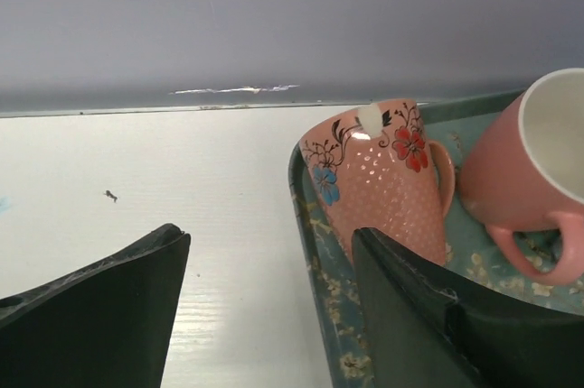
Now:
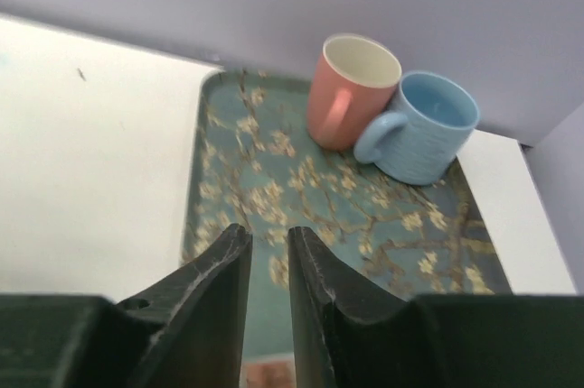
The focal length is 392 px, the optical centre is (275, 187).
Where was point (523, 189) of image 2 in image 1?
out of view
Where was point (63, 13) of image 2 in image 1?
[45, 91]
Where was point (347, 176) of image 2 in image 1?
[538, 272]
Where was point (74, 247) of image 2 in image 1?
out of view
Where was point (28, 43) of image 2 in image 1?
[20, 163]
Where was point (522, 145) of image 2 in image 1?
out of view
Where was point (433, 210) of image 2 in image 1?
out of view
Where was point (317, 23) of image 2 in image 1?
[461, 18]
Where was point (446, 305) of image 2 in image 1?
on the gripper
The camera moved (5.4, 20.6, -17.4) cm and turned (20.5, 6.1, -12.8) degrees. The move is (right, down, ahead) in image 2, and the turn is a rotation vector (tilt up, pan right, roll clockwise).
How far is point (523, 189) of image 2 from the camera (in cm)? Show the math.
Match in image 1: out of view, so can't triangulate
Estimated depth ≈ 48.2 cm
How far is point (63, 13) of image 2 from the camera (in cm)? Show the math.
Match in image 1: (45, 91)
Lens distortion: small
Without the rotation = (45, 91) rotated by (-20.5, -6.1, 12.8) degrees = (10, 176)
Parallax in y = 176 − 13 = 163 px
Pixels from centre = 176 − 187 = -11 px
Depth = (focal length × move down − pixels from centre × move ahead) ÷ parallax = (392 × 20.6 − (-11) × (-17.4)) ÷ 163 = (8075.2 − 191.4) ÷ 163 = 7883.8 ÷ 163 = 48.4 cm
